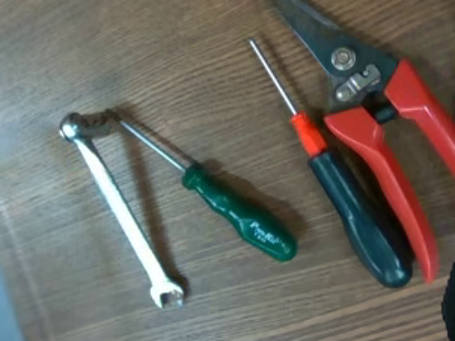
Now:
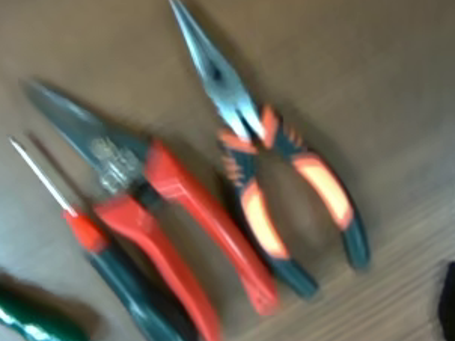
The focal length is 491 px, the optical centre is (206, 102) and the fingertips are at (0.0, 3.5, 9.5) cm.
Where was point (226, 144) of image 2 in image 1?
out of view
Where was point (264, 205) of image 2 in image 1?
out of view
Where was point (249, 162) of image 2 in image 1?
out of view
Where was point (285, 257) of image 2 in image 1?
out of view
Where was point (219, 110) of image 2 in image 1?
out of view
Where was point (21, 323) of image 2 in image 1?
[236, 214]
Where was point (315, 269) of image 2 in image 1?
out of view
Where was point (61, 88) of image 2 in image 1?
out of view
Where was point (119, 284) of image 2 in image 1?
[340, 196]
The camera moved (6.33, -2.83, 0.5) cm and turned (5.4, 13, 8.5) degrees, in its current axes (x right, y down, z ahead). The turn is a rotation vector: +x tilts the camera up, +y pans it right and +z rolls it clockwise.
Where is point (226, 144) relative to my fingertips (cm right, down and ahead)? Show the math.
Same point in image 1: out of view, so can't triangulate
Depth by eye ≈ 24.7 cm
Right of the camera = (x - centre x) × depth / focal length = (226 - 206) × 24.7 / 491 = 1.0 cm
Down from the camera = (y - centre y) × depth / focal length = (144 - 102) × 24.7 / 491 = 2.1 cm
From the fingertips = (right, down, depth) - fingertips = (1.0, 2.1, 24.7) - (0.0, 3.5, 9.5) = (1.0, -1.4, 15.2) cm
Is that point where the fingertips would close? no
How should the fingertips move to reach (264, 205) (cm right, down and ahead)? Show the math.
Same point in image 1: out of view, so can't triangulate
Depth by eye ≈ 24.4 cm
Right of the camera = (x - centre x) × depth / focal length = (264 - 206) × 24.4 / 491 = 2.9 cm
Down from the camera = (y - centre y) × depth / focal length = (205 - 102) × 24.4 / 491 = 5.1 cm
From the fingertips = (right, down, depth) - fingertips = (2.9, 5.1, 24.4) - (0.0, 3.5, 9.5) = (2.9, 1.6, 14.9) cm
Is that point where the fingertips would close? no
